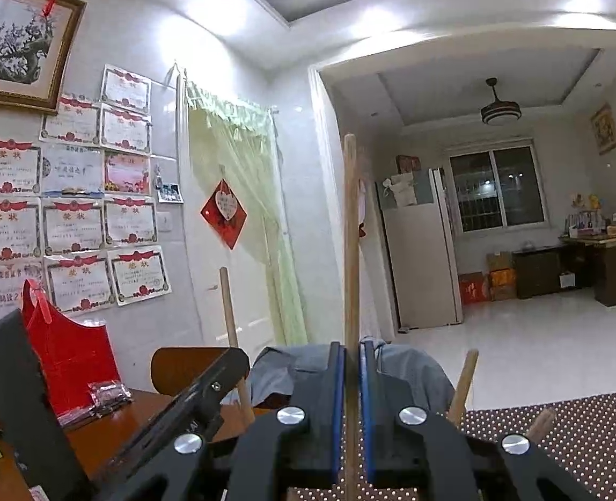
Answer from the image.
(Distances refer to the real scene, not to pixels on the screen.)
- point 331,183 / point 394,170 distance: 7.1 ft
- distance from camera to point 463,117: 12.8 ft
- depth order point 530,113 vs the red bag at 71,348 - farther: Point 530,113
